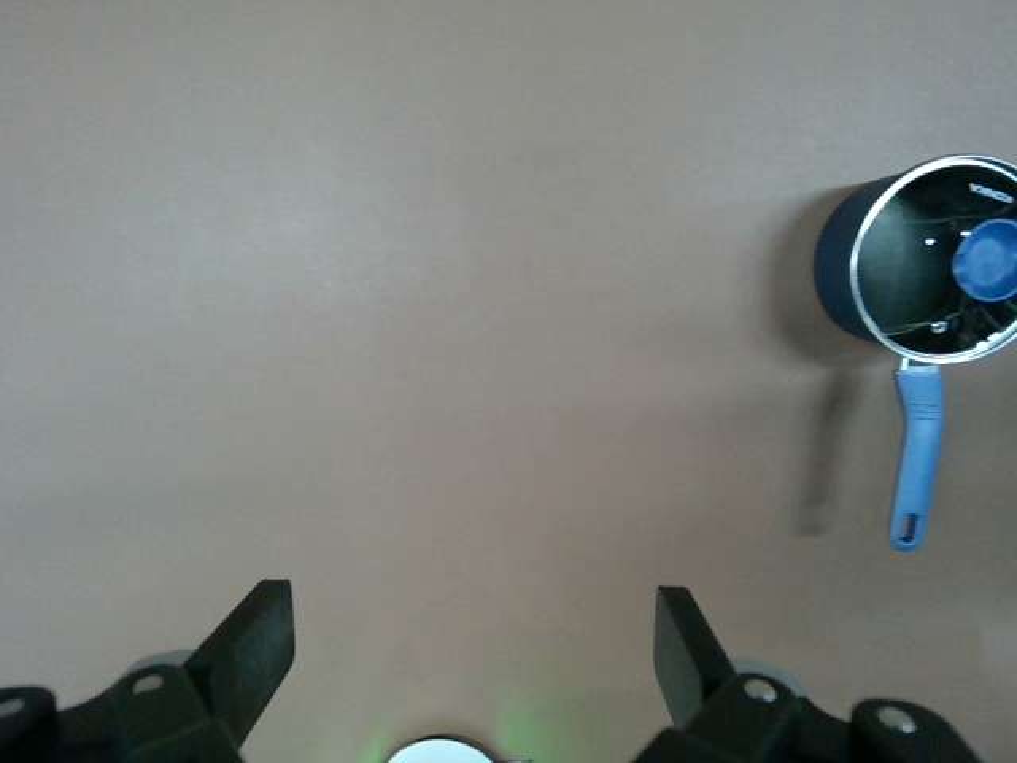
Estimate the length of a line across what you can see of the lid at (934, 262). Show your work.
Physical size ≈ 16.4 cm
Opposite edges: (934, 161), (934, 361)
Size in pixels = 361 - 161 = 200 px
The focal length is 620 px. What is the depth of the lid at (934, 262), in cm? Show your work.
Distance = focal length × physical size / size in pixels = 620 × 16.4 / 200 = 50.8 cm
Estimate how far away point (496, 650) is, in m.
0.674
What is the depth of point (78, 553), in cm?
66.2
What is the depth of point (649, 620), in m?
0.665
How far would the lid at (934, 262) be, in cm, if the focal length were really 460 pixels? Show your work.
Distance = focal length × physical size / size in pixels = 460 × 16.4 / 200 = 37.7 cm
